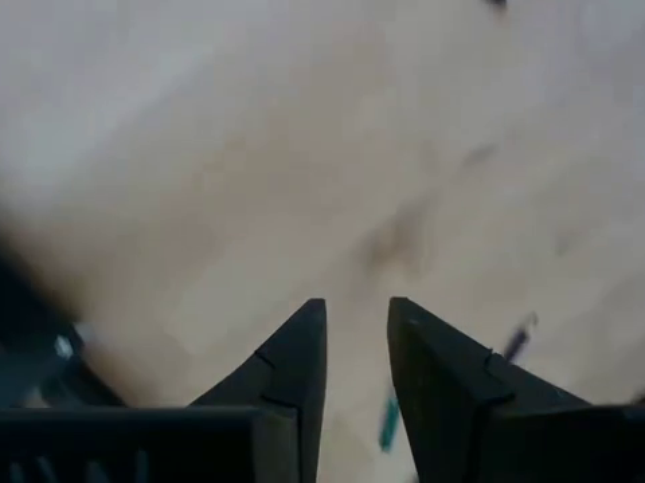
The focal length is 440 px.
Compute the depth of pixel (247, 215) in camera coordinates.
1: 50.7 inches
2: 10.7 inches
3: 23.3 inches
2
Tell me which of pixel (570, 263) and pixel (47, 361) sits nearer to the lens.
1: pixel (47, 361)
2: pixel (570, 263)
1
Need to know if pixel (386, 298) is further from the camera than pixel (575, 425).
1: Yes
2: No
1
